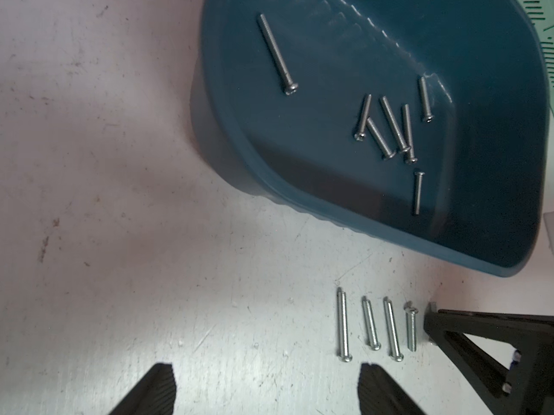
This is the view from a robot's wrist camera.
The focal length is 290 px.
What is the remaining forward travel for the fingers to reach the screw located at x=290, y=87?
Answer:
5 inches
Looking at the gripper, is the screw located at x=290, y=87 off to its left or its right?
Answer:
right
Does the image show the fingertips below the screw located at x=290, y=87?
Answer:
yes
